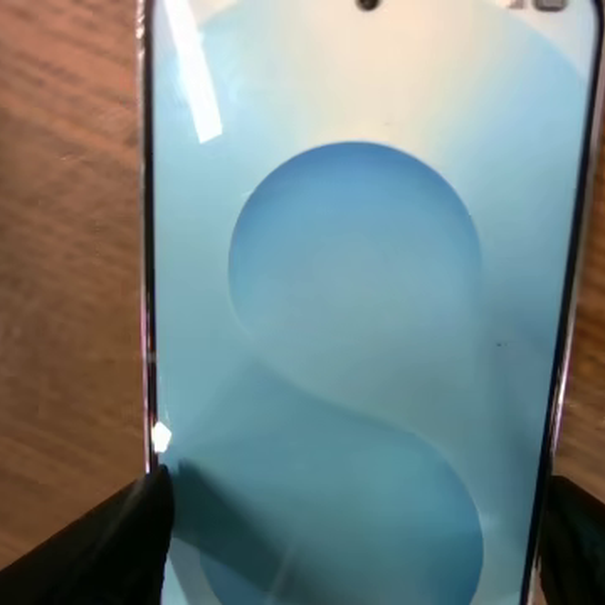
<question>fingertips—the phone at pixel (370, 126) distance?
[1] 12.3 centimeters
[2] 6.3 centimeters</question>
<answer>2</answer>
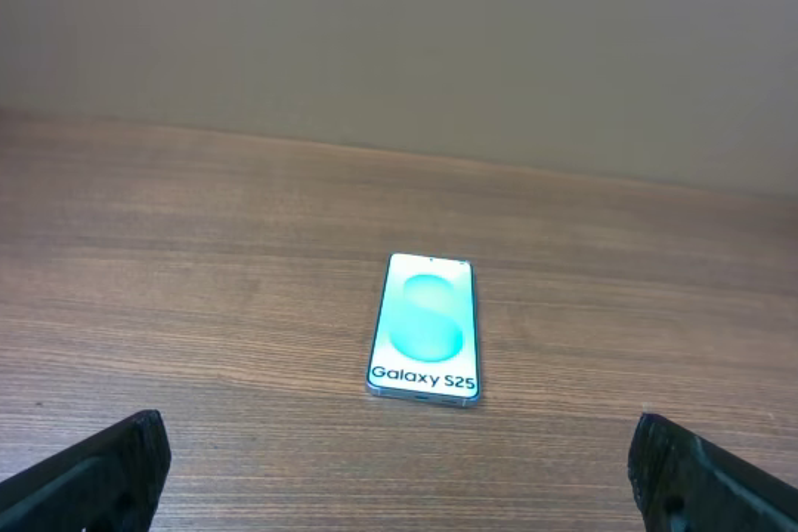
<question>fingertips—the phone distance?
[1] 13.6 centimeters
[2] 21.7 centimeters
[3] 8.6 centimeters</question>
<answer>2</answer>
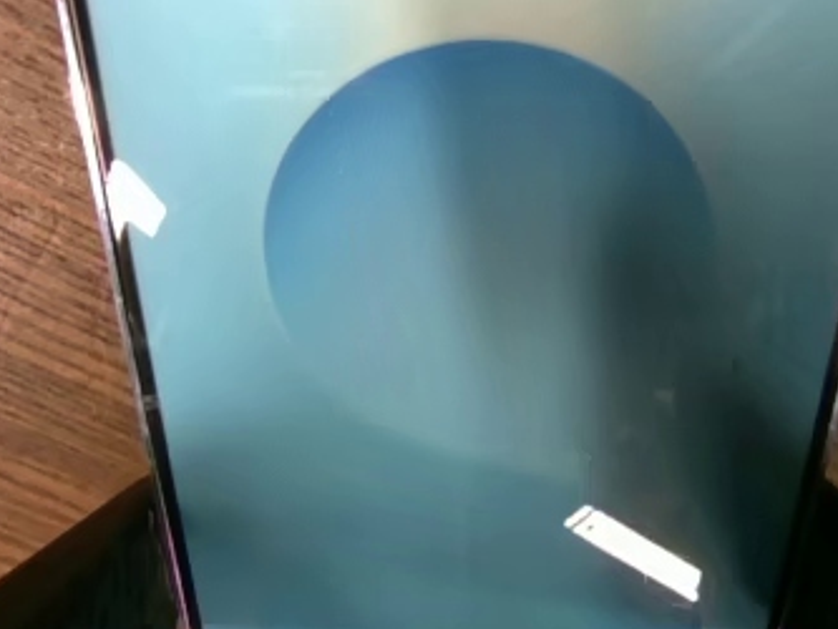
<question>fingertips—the phone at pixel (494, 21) distance?
[1] 5.8 centimeters
[2] 3.4 centimeters
[3] 2.0 centimeters</question>
<answer>1</answer>
